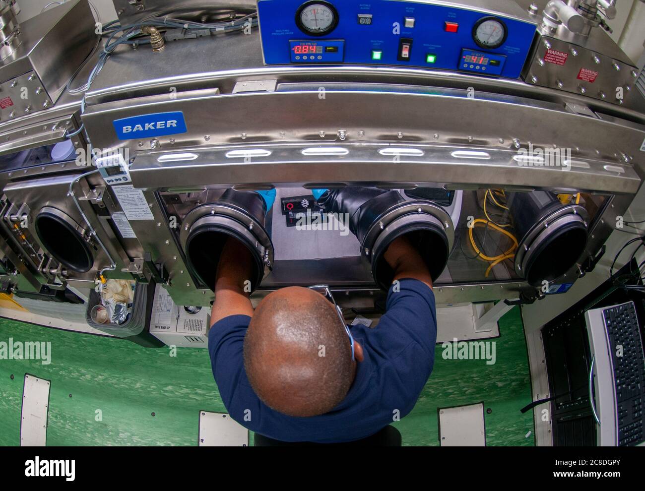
width of the black rubber seal near (212,252): 22cm.
depth at the black rubber seal near (212,252): 166cm.
